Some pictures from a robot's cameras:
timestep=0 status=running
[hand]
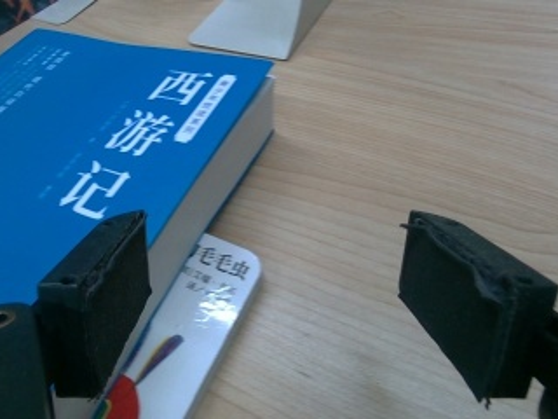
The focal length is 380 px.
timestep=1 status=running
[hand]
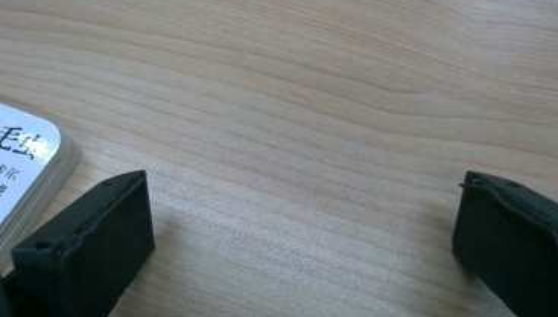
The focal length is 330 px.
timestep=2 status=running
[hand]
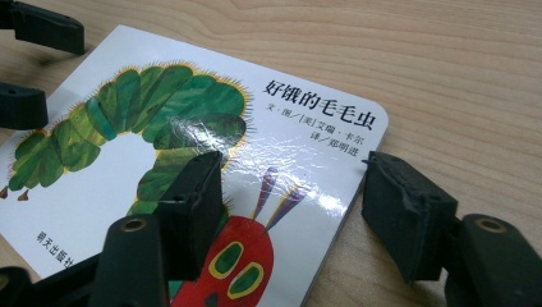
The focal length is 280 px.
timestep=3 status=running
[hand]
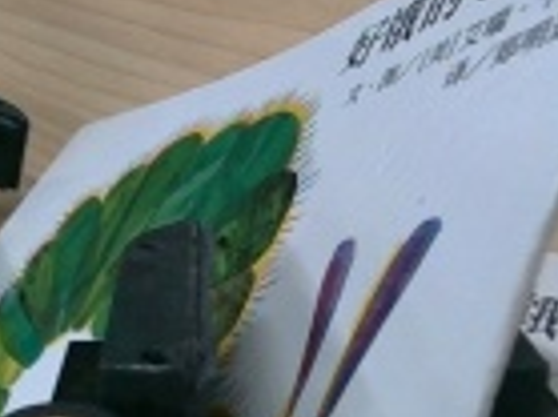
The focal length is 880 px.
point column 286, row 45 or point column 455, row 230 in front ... point column 455, row 230
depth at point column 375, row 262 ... 3.5 inches
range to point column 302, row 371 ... 3.5 inches
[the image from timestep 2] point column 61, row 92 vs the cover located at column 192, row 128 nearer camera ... the cover located at column 192, row 128
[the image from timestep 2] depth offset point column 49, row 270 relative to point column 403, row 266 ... 1.0 inches
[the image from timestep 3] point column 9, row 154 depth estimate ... 9.4 inches
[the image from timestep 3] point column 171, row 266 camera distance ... 3.7 inches
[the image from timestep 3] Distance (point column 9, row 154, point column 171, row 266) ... 6.2 inches
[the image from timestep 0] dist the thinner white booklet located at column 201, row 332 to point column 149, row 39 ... 9.6 inches
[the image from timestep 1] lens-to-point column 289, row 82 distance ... 4.9 inches
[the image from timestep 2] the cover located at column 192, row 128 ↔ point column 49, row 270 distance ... 2.9 inches
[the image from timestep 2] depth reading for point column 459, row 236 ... 2.5 inches
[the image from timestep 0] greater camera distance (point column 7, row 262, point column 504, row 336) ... point column 7, row 262
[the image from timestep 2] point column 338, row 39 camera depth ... 5.9 inches
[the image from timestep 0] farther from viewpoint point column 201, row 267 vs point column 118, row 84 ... point column 118, row 84
